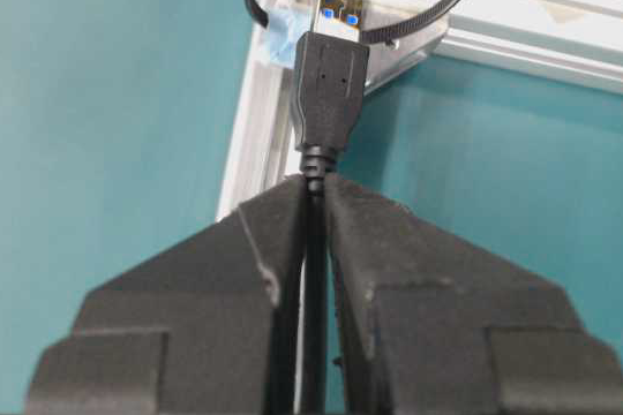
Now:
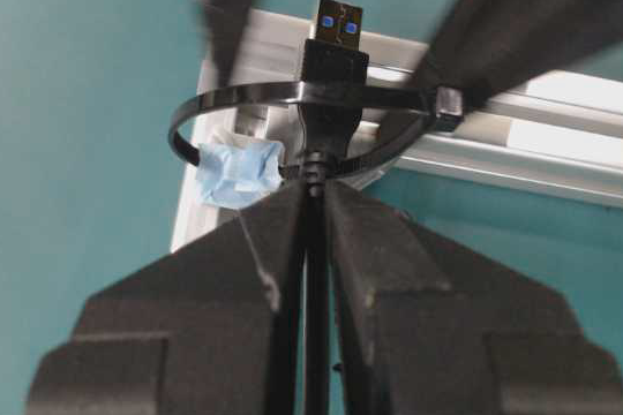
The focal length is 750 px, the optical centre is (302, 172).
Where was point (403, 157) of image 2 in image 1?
[445, 39]
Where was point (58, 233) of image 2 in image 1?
[128, 102]
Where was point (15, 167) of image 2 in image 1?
[89, 42]
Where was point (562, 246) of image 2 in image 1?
[591, 133]
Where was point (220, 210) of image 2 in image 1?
[283, 72]
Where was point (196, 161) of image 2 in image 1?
[265, 23]
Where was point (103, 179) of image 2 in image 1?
[169, 56]
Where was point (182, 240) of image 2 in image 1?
[249, 98]
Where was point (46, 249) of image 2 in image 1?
[118, 115]
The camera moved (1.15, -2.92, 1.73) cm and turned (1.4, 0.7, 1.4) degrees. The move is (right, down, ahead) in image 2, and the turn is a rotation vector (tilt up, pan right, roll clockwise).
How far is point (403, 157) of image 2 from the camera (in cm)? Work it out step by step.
Match in image 1: (445, 39)
Lens distortion: small
Without the rotation = (445, 39) rotated by (-1.4, -0.7, -1.4) degrees = (432, 55)
Disparity in y = 55 - 157 = -102 px
Pixels from centre = 55 - 172 = -117 px
Depth = (focal length * move down - pixels from centre * move ahead) / disparity = (750 * (-2.92) - (-117) * 1.73) / (-102) = (-2190 - (-202.41)) / (-102) = -1987.59 / (-102) = 19.5 cm
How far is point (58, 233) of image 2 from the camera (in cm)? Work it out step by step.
Match in image 1: (128, 102)
Lens distortion: small
Without the rotation = (128, 102) rotated by (-1.4, -0.7, -1.4) degrees = (117, 125)
Disparity in y = 125 - 233 = -108 px
Pixels from centre = 125 - 172 = -47 px
Depth = (focal length * move down - pixels from centre * move ahead) / disparity = (750 * (-2.92) - (-47) * 1.73) / (-108) = (-2190 - (-81.31)) / (-108) = -2108.69 / (-108) = 19.5 cm
